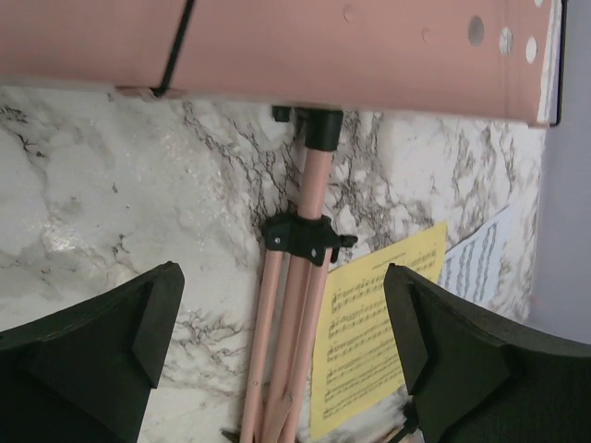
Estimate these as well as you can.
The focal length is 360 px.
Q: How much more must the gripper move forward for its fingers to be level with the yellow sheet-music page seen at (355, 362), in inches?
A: 3
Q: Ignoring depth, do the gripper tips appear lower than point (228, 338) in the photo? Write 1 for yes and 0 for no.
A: 0
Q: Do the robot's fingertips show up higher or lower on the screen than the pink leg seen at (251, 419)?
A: higher
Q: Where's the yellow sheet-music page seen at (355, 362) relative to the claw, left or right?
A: right
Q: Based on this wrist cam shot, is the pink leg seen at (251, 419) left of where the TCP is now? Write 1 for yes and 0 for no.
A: 1
